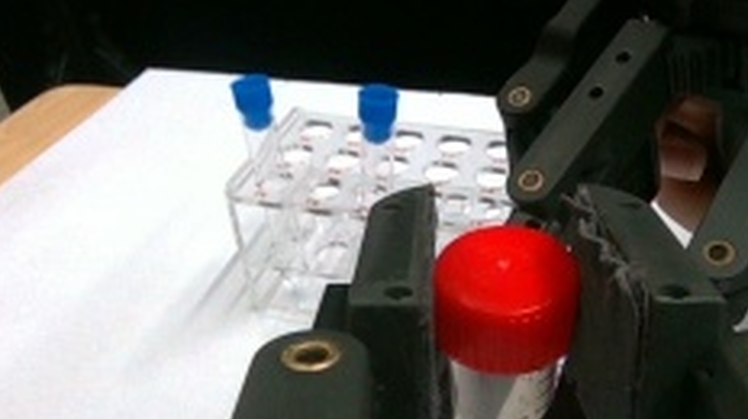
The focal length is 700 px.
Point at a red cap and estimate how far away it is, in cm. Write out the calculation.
Pixel: (507, 278)
Endpoints: (507, 227), (507, 372)
Size in the image = 372 - 227 = 145 px
True size ≈ 1.9 cm
Distance = focal length × true size / size in the image = 700 × 1.9 / 145 = 9.2 cm
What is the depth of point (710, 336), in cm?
7.3
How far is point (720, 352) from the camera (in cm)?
7.1
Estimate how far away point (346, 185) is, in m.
0.31
